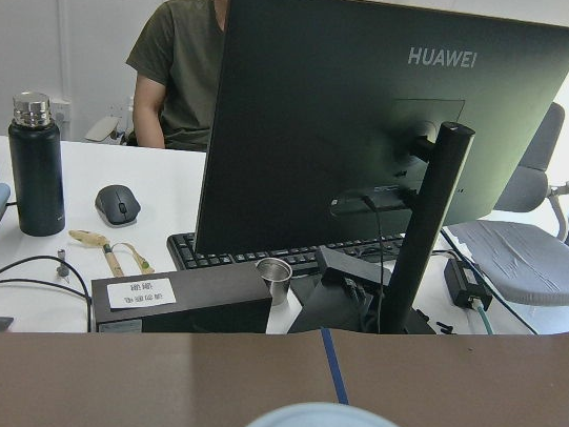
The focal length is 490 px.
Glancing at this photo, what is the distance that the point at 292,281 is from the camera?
793 mm

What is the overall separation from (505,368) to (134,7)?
205.7cm

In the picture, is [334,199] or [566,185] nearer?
[334,199]

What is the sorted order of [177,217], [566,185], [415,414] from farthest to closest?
1. [566,185]
2. [177,217]
3. [415,414]

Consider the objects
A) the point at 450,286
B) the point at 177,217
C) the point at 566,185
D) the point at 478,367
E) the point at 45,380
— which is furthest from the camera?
the point at 566,185

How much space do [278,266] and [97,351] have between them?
0.327 m

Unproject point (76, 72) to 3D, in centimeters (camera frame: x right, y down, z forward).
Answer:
(-94.0, -63.9, 217.3)

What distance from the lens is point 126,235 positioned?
2.731 feet

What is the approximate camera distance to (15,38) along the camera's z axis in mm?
2052

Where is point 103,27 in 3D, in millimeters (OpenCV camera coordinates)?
(-788, -809, 2097)

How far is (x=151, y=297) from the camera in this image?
0.619 m

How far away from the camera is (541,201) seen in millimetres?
1772

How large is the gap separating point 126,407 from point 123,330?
6.37 inches

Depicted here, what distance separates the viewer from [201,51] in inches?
54.81

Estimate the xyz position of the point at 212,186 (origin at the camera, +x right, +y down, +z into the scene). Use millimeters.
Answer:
(-81, -30, 548)

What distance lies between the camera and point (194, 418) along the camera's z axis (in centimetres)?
44.4

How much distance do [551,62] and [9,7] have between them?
6.914 feet

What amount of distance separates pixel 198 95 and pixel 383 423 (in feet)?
4.383

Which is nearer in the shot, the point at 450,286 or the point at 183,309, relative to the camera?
the point at 183,309

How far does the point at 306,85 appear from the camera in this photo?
1.686 ft

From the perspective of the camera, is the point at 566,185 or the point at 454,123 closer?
the point at 454,123

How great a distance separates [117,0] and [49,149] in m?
1.589

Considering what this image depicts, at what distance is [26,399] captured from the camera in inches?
16.90
